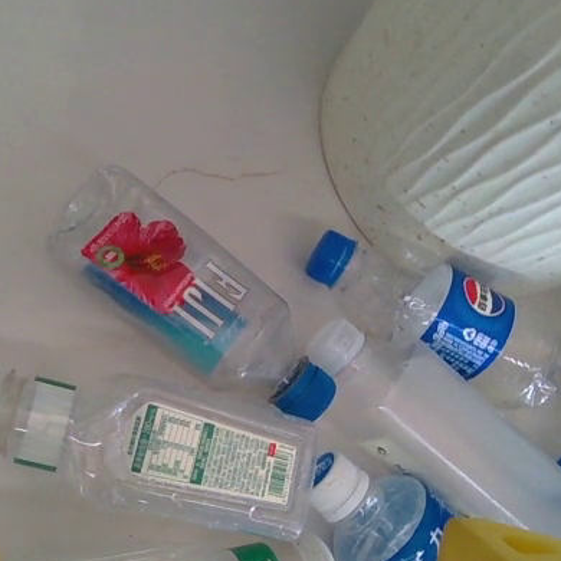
Q: Horizontally speaking, is the white-capped flat bottle near (x=135, y=449) between the blue-capped bottle near (x=438, y=318) and the left edge of the image?
A: Yes.
Q: If the blue-capped bottle near (x=438, y=318) were pushed straight toward the white-capped flat bottle near (x=135, y=449), which way would it move from the camera's view, left or right?
A: Left.
